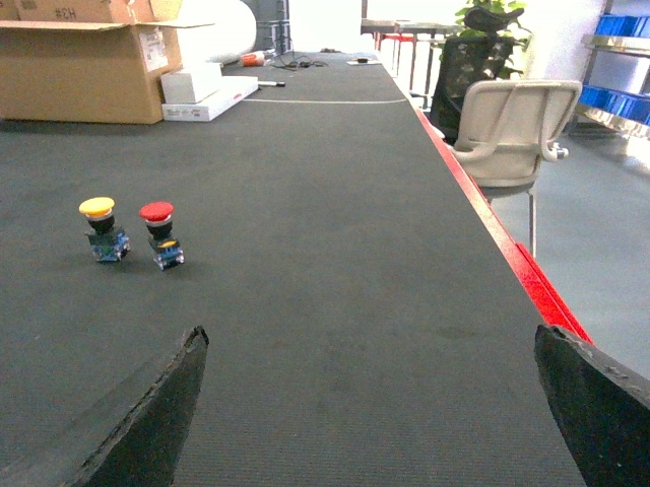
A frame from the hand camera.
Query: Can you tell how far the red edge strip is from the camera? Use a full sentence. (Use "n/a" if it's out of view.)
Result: Relative to the camera, the red edge strip sits at a depth of 56.2 cm.
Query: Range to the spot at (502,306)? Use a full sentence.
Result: The camera's distance to the spot at (502,306) comes out to 46.1 cm.
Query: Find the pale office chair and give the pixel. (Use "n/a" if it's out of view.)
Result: (513,126)
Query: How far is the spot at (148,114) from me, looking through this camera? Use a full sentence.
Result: The range from the camera to the spot at (148,114) is 110.7 cm.
